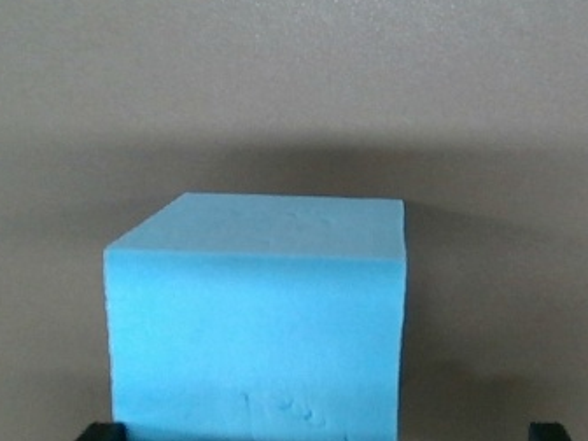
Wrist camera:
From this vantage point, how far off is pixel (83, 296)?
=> Around 20.4 cm
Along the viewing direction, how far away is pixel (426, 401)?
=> Around 20.0 cm
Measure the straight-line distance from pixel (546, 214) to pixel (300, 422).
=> Around 9.2 cm
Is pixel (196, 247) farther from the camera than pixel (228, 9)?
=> Nope
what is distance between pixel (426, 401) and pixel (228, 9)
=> Around 12.5 cm
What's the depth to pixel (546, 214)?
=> Around 18.3 cm
